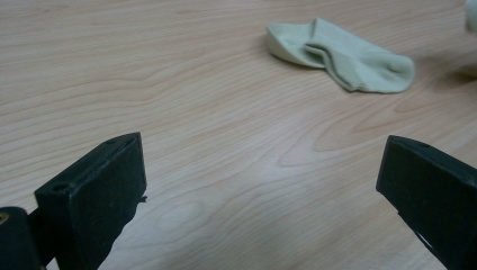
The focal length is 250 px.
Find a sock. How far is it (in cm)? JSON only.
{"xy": [315, 45], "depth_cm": 22.4}
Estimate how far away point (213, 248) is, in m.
0.118
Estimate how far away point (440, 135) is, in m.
0.182
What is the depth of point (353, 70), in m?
0.217
